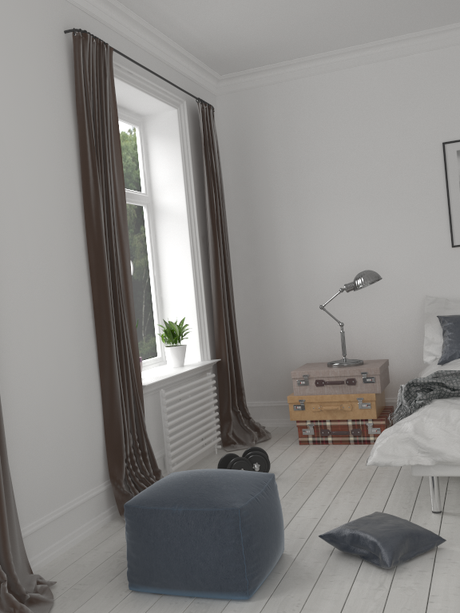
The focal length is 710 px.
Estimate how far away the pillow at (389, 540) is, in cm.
308.6
